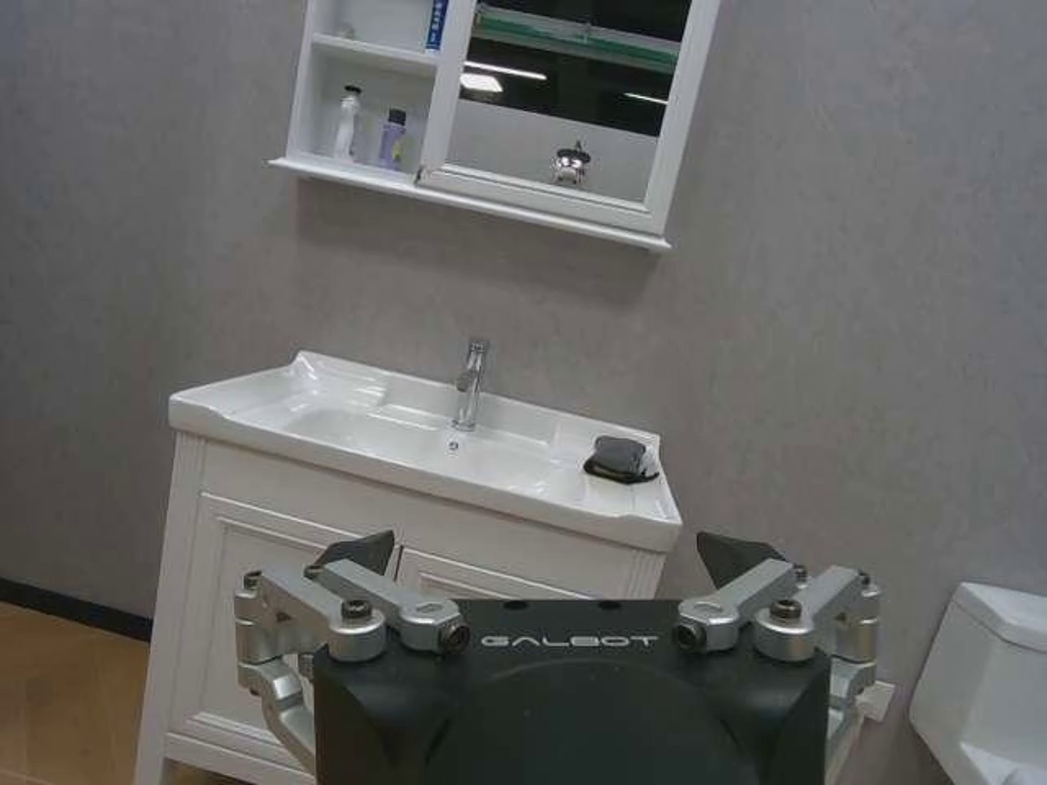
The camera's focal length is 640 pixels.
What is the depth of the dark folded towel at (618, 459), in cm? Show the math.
Physical size ≈ 12.6 cm
Endpoints: (593, 454), (658, 467)
Size in the image = √((658 - 593)² + (467 - 454)²) = 66 px
Distance from the camera = focal length · physical size / size in the image = 640 · 12.6 / 66 = 122.2 cm
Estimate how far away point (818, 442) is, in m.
1.320
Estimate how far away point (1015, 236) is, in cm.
121.2
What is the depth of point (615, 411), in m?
1.361
